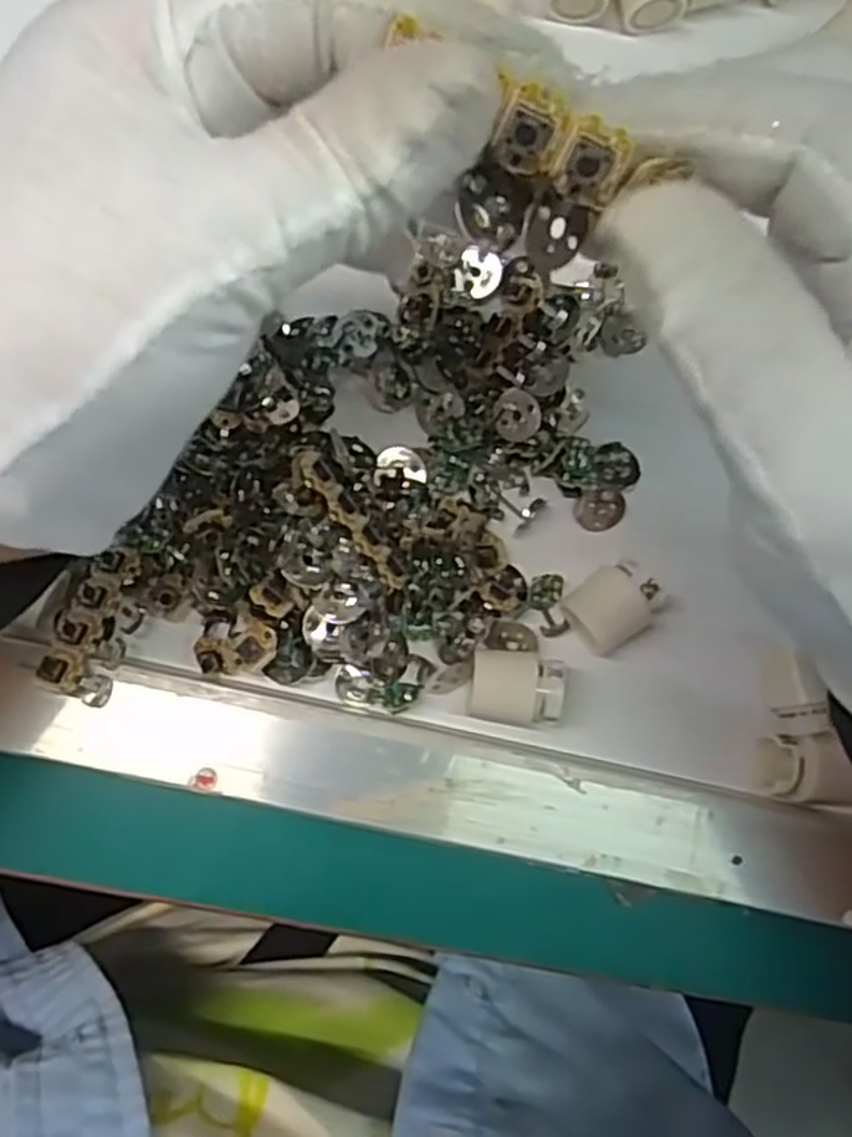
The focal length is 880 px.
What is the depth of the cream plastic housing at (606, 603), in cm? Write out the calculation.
Edge pixels: (581, 637), (655, 580)
True size: about 2.8 cm
Apparent size = sqrt((655 - 581)^2 + (637 - 580)^2) = 93 px
Depth = focal length * true size / apparent size = 880 * 2.8 / 93 = 26.5 cm
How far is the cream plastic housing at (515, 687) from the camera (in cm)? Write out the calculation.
Edge pixels: (470, 687), (564, 687)
True size: about 2.8 cm
Apparent size = 564 - 470 = 94 px
Depth = focal length * true size / apparent size = 880 * 2.8 / 94 = 26.2 cm
